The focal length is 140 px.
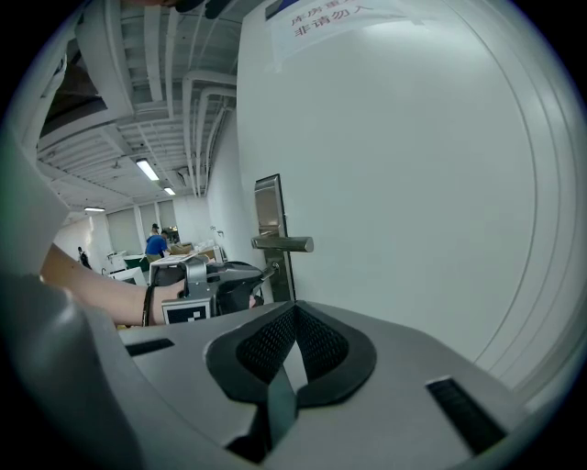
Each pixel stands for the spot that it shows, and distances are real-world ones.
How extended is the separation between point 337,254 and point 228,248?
2.601 meters

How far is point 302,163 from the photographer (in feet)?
0.735

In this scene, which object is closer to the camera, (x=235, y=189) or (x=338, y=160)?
(x=338, y=160)

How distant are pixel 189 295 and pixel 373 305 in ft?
0.912

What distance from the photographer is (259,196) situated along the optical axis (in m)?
0.288

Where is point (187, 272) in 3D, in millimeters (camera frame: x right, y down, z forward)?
(-148, 53, 159)

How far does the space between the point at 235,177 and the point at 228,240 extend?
1295mm

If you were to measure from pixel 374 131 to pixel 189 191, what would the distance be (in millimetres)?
5084

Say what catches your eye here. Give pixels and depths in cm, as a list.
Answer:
- white door [393,183]: 15.4 cm

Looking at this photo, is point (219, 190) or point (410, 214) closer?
point (410, 214)

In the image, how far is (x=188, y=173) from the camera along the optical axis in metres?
2.842

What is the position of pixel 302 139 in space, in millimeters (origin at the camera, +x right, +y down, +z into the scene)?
(13, -162, 212)

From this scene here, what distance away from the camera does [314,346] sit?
7.7cm

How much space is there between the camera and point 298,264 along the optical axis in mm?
282

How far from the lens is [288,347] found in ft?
0.295

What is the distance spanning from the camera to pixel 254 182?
0.299m

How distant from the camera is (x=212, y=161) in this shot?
213.8cm

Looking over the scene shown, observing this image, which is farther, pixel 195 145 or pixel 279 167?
pixel 195 145
